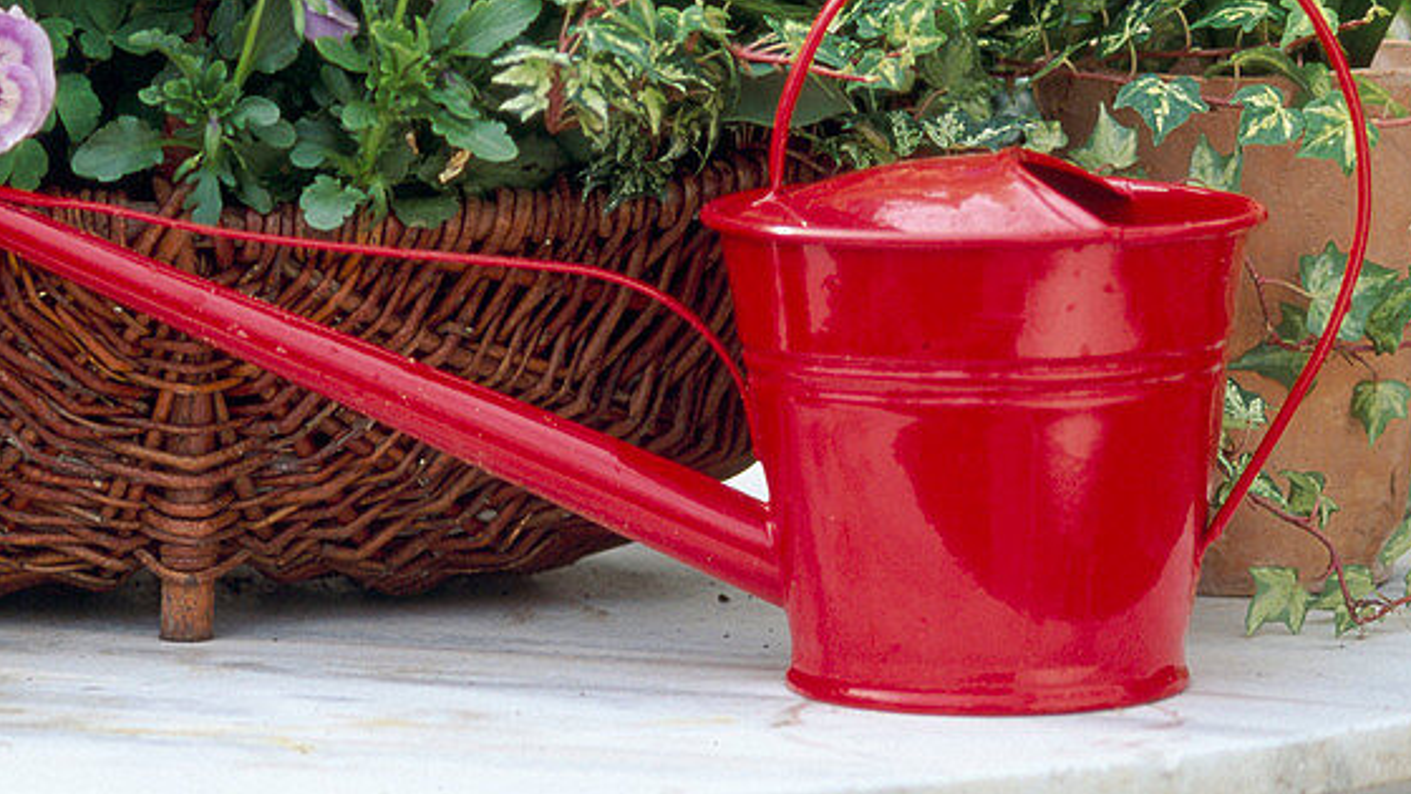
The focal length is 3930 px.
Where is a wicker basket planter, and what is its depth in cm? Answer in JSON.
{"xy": [159, 412], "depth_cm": 129.4}
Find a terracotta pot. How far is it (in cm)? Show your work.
Position in the image: (1273, 258)
Edges: (1319, 578), (1389, 41)
Apparent span = sqrt((1389 - 1319)^2 + (578 - 41)^2) = 542 px
Real span: about 18.6 cm
Depth = focal length * real span / apparent span = 3930 * 18.6 / 542 = 134.9 cm
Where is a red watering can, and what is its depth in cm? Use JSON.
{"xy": [865, 394], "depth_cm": 119.5}
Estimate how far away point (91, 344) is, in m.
1.276
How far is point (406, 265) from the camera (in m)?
1.289
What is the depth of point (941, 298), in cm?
117.8
